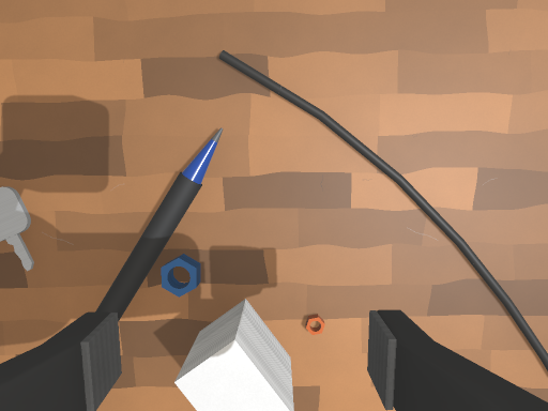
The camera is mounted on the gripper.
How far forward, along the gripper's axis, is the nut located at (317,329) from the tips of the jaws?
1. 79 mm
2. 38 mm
1
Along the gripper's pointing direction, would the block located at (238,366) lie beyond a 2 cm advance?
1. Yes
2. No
1
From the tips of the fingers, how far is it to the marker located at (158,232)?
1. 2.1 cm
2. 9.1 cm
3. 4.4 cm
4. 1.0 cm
2
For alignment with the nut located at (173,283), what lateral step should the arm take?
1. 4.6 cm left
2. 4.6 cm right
1
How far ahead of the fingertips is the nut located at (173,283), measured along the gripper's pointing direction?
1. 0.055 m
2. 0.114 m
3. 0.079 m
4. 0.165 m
3
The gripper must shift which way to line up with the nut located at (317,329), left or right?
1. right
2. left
1
